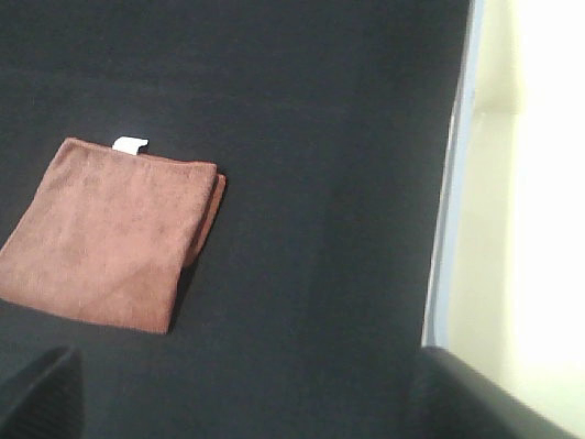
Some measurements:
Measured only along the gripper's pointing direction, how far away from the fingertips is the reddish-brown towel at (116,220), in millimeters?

373 mm

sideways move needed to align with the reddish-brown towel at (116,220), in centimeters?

11.0 cm left

